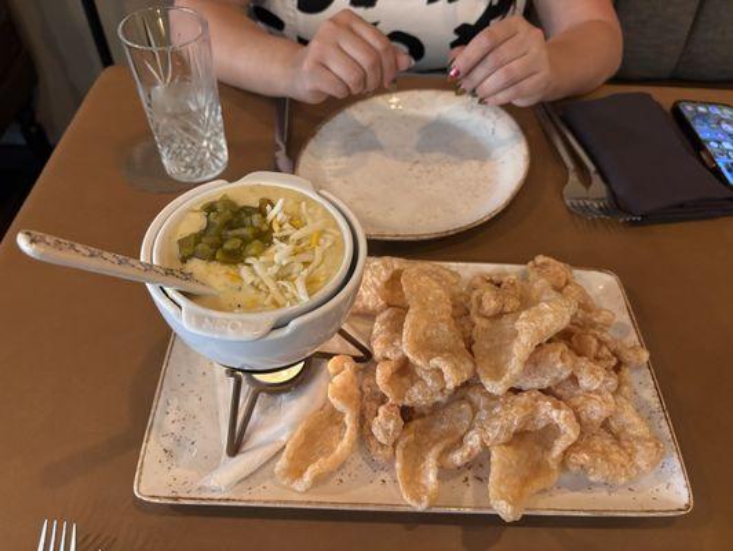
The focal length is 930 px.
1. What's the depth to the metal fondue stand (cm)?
The camera is 66.1 centimetres from the metal fondue stand.
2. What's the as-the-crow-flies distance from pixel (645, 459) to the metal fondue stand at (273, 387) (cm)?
approx 25.9 centimetres
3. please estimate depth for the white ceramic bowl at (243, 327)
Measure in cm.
The white ceramic bowl at (243, 327) sits about 55.1 centimetres away.
